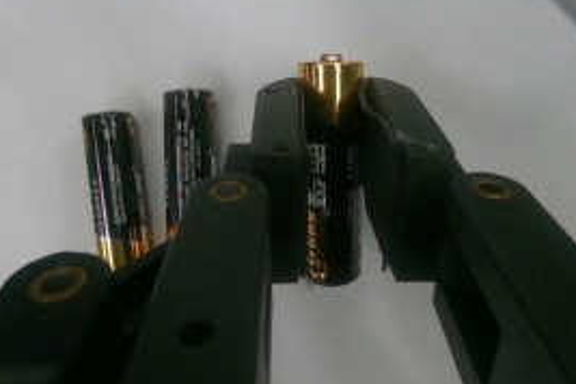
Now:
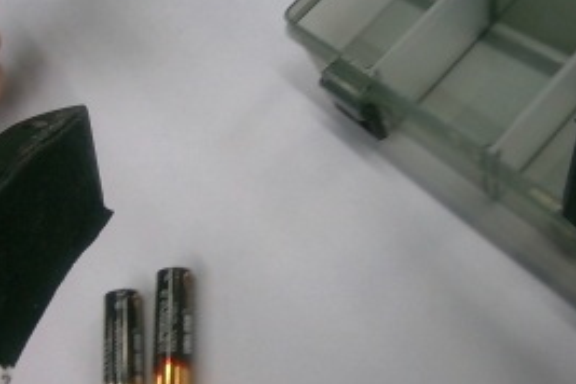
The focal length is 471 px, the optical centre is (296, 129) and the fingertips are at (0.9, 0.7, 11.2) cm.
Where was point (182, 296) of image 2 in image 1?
[206, 131]
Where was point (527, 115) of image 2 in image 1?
out of view
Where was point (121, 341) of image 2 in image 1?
[116, 182]
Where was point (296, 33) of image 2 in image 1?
out of view
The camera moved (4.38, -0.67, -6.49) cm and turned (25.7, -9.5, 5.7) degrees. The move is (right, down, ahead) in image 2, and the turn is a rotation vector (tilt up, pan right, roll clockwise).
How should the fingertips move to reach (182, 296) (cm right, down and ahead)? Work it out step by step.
Same point in image 1: (206, 131)
Lens distortion: small
Corrected for the turn = (206, 131) rotated by (-25.7, 9.5, -5.7) degrees = (293, 362)
Shift in x = 293 − 182 = 111 px
Pixels from centre = 293 − 296 = -3 px
Depth = (focal length × move right − pixels from centre × move ahead) ÷ shift = (471 × 4.38 − (-3) × (-6.49)) ÷ 111 = (2062.98 − 19.47) ÷ 111 = 2043.51 ÷ 111 = 18.4 cm
Right of the camera = (x − centre x) × depth ÷ focal length = (182 − 296) × 18.4 ÷ 471 = -4.5 cm
Down from the camera = (y − centre y) × depth ÷ focal length = (296 − 129) × 18.4 ÷ 471 = 6.5 cm
From the fingertips = (right, down, depth) − fingertips = (-4.5, 6.5, 18.4) − (0.9, 0.7, 11.2) = (-5.4, 5.8, 7.2) cm
Between the fingers? no
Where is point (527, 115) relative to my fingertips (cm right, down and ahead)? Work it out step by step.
Same point in image 1: out of view, so can't triangulate
Depth ≈ 13.5 cm
Right of the camera = (x − centre x) × depth ÷ focal length = (527 − 296) × 13.5 ÷ 471 = 6.6 cm
Down from the camera = (y − centre y) × depth ÷ focal length = (115 − 129) × 13.5 ÷ 471 = -0.4 cm
From the fingertips = (right, down, depth) − fingertips = (6.6, -0.4, 13.5) − (0.9, 0.7, 11.2) = (5.7, -1.1, 2.3) cm
Between the fingers? no
